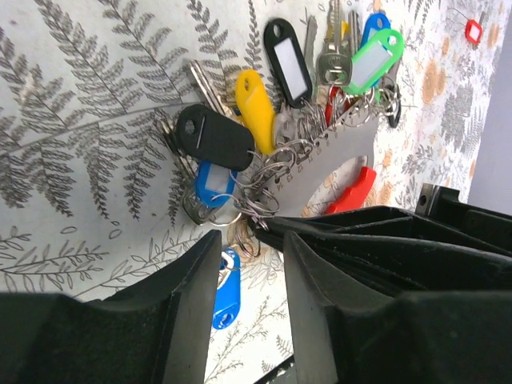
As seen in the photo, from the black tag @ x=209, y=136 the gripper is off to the right.
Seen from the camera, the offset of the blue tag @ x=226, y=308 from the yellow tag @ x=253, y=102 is 15 mm left, 108 mm down and 23 mm forward.
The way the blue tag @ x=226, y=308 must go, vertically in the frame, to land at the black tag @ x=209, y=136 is up.
